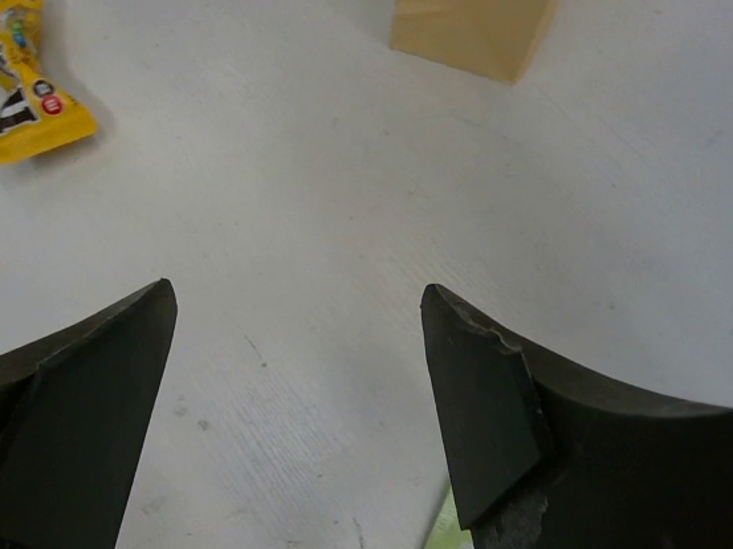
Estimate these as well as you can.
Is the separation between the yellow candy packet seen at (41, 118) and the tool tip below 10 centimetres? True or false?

false

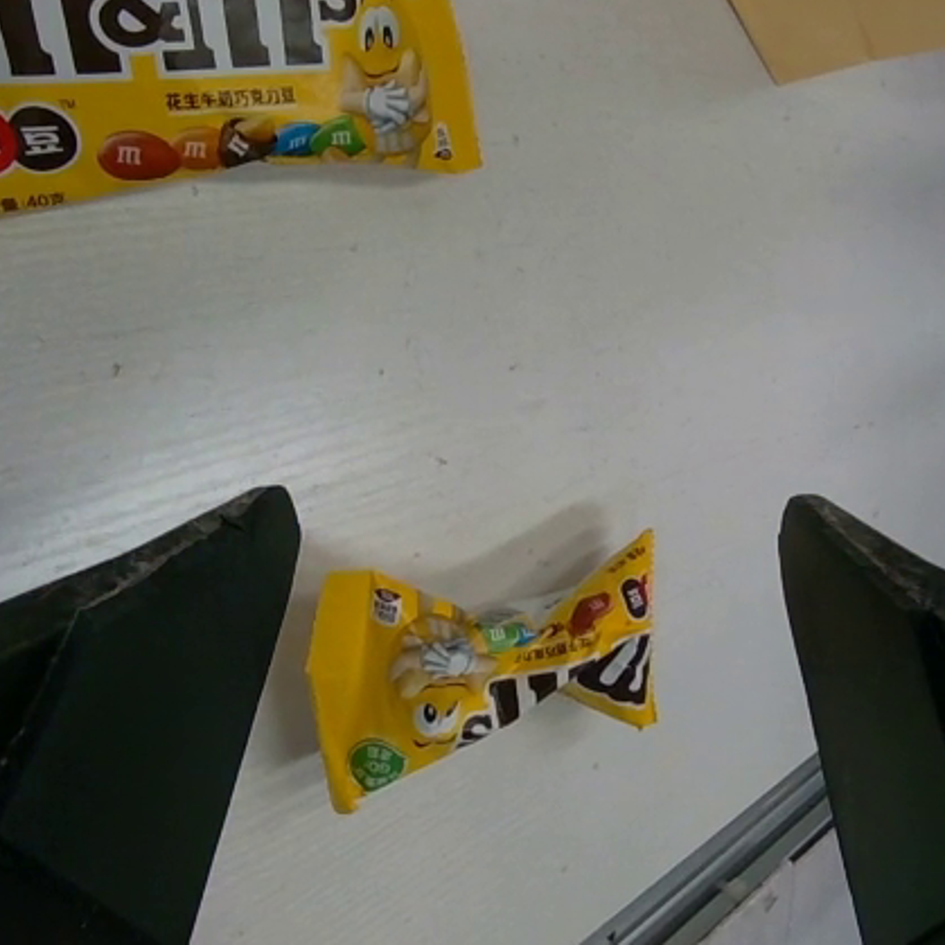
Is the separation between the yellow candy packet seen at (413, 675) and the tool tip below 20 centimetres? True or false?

true

